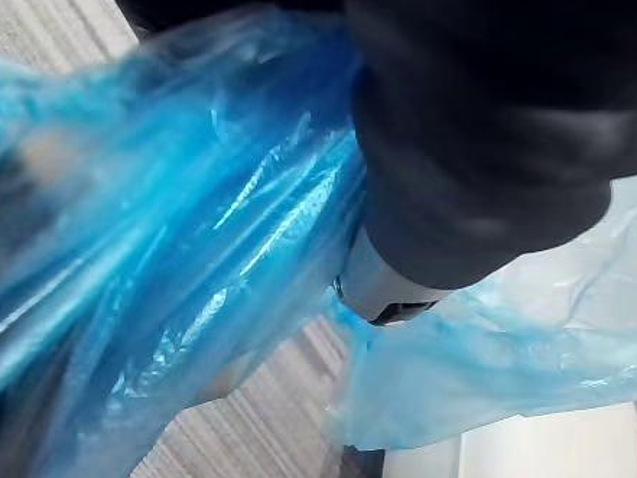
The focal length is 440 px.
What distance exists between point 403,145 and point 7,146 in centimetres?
8.3

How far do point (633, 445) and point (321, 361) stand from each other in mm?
612

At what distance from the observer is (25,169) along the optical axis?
99 mm

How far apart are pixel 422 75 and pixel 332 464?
89.4 centimetres

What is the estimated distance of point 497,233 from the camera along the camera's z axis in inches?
2.74

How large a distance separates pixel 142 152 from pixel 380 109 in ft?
0.178

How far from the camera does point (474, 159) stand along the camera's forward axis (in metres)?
0.058

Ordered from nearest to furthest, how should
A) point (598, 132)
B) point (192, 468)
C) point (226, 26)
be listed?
point (598, 132) < point (226, 26) < point (192, 468)

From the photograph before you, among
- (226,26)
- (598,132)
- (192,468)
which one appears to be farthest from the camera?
(192,468)

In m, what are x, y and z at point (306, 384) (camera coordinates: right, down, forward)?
(-0.020, 0.279, 0.843)

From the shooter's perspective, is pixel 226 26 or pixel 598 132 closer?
pixel 598 132

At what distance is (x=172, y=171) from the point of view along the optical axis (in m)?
0.095

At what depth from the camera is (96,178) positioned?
97 mm

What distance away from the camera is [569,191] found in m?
0.060

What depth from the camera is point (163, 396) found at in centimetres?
10.2

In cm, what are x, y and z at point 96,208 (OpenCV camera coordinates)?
(-4.5, -0.6, 9.7)

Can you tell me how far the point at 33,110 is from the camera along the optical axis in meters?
0.099

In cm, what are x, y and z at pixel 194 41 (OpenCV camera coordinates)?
(-2.4, -3.9, 9.1)

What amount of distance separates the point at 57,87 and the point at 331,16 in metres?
0.062

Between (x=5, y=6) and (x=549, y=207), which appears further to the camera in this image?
(x=5, y=6)

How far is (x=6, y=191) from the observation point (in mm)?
99

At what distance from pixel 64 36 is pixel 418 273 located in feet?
2.726

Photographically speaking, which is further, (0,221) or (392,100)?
(0,221)
